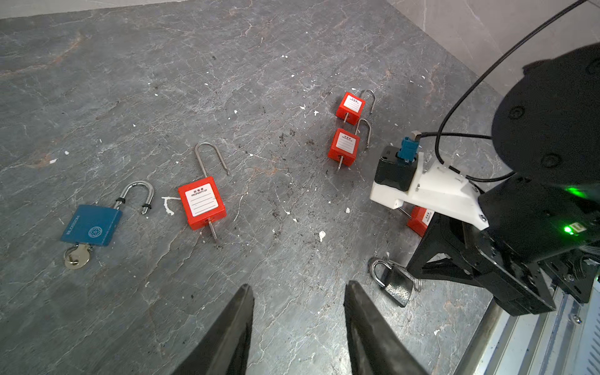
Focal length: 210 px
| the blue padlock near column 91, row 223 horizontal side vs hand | left |
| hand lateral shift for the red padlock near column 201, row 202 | left 10.6cm |
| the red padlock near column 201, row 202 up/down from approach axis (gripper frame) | down 3.9cm |
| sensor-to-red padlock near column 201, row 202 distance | 23.2cm |
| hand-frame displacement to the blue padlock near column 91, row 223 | left 20.3cm; down 4.3cm; forward 10.7cm |
